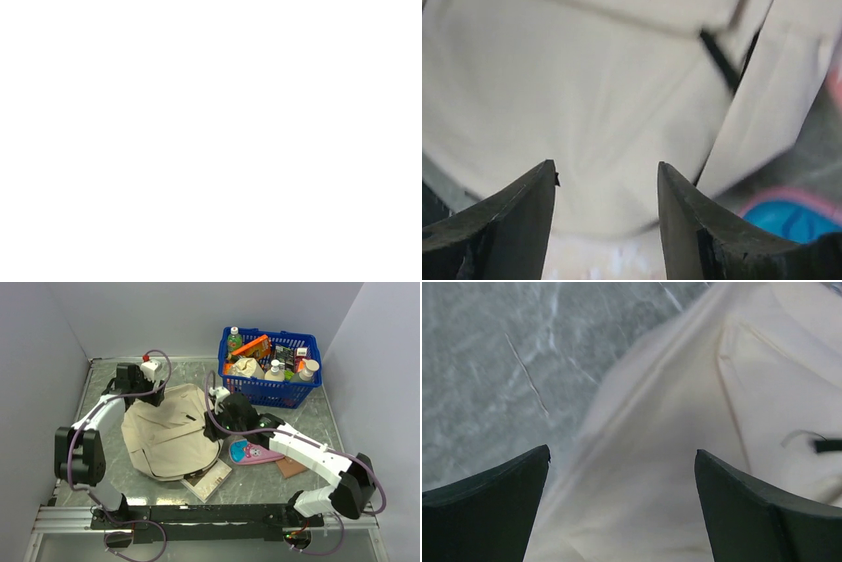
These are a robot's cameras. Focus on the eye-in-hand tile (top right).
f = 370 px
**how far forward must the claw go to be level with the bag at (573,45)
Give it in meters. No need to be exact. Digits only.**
0.14

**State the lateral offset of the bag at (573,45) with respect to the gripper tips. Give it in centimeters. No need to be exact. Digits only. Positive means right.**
-3

